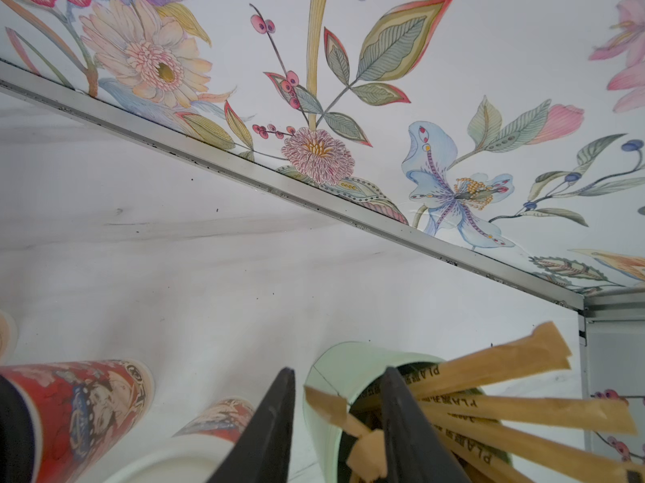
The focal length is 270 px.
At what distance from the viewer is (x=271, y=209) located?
33.6cm

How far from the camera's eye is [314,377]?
274 mm

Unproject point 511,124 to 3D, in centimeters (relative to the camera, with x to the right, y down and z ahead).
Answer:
(16.0, -9.2, 21.6)

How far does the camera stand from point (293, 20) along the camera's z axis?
20.3 cm

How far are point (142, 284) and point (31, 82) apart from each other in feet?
0.93

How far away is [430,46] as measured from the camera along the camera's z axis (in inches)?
7.33

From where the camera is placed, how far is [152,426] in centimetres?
26.0

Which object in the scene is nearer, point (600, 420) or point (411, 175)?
point (600, 420)

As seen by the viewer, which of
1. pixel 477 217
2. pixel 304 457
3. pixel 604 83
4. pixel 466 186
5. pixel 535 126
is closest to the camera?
pixel 604 83

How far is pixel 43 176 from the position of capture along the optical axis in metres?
0.30

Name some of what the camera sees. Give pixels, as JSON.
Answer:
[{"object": "straw cup", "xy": [352, 349]}]

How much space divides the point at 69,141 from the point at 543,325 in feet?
1.50

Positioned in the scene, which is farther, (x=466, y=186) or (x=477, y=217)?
(x=477, y=217)

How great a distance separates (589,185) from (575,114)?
0.295ft

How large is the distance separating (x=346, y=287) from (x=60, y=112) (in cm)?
38.9

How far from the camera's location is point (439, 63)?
19.4 centimetres

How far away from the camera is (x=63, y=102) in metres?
0.34

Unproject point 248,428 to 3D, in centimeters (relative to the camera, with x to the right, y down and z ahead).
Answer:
(-1.8, 4.4, 7.1)
